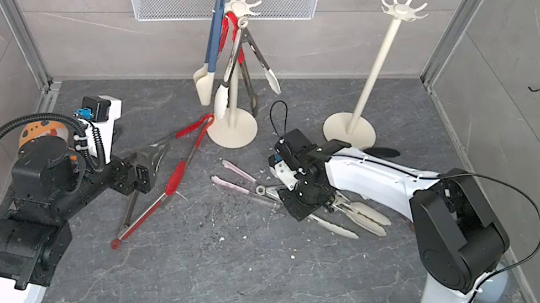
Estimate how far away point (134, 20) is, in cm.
96.3
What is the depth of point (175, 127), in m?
1.123
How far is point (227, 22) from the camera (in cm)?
80.9
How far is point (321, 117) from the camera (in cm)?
113.8
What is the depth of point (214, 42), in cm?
83.7
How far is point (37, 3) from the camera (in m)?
1.072
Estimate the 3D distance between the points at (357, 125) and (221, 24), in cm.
49.8
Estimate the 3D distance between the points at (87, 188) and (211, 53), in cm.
41.7
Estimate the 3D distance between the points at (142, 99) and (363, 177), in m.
0.737
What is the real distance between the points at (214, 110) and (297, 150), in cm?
22.7
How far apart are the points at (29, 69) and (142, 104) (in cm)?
36.1
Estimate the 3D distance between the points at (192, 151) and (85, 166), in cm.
49.4
